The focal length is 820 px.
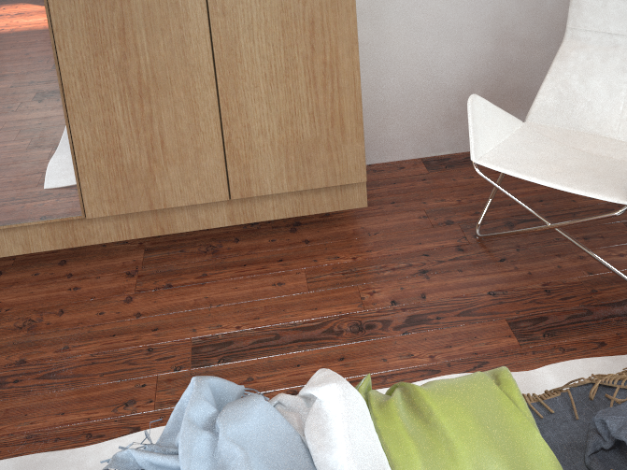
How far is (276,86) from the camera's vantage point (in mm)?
2465

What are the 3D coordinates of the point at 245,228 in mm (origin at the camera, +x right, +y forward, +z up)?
(-237, 2935, 27)

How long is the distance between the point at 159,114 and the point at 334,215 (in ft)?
2.58

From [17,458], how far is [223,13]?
1.23 meters

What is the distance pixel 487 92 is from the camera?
3.20 m

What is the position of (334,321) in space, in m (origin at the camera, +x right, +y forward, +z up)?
(0.06, 2.43, -0.24)

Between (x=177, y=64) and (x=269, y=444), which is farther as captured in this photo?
(x=177, y=64)

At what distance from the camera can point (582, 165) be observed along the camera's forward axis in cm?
250

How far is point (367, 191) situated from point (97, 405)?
4.19 feet

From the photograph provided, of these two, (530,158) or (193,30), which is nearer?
(193,30)

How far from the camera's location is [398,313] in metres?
2.43

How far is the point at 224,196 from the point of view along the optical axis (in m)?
2.63

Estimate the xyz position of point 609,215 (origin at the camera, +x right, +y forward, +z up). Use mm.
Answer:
(808, 2229, 49)

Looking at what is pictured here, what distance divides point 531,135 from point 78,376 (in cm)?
154

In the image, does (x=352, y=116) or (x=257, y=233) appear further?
(x=257, y=233)

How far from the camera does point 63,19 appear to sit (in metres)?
2.29

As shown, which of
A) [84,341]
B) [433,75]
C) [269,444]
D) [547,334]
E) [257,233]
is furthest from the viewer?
[433,75]

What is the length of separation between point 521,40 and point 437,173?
2.05 ft

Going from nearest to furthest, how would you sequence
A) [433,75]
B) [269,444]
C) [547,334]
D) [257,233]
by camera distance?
1. [269,444]
2. [547,334]
3. [257,233]
4. [433,75]

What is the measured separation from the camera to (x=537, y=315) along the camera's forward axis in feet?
7.75

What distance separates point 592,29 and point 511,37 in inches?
18.3

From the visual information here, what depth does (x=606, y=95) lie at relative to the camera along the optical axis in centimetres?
267

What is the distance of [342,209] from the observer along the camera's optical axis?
2735 millimetres
